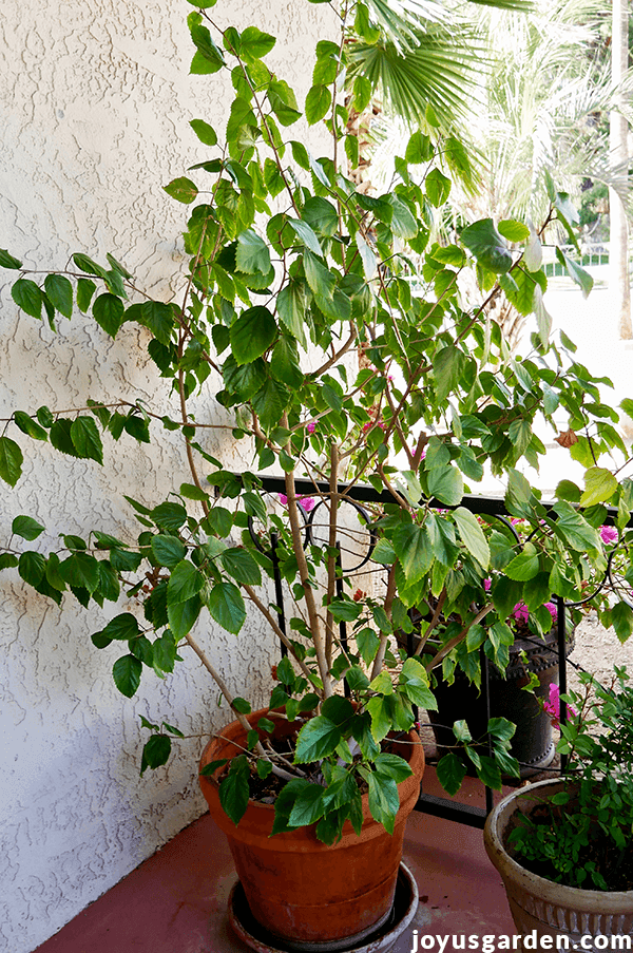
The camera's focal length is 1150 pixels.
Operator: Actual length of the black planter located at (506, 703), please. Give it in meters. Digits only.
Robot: 0.40
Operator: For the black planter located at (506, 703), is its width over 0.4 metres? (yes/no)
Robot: no
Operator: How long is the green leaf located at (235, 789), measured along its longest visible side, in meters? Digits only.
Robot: 0.11
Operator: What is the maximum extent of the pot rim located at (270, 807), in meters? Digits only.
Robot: 0.40
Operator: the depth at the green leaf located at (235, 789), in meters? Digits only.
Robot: 1.90
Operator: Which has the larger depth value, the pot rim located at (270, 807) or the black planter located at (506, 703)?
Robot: black planter
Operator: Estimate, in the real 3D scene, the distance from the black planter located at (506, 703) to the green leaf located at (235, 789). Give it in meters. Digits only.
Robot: 1.02
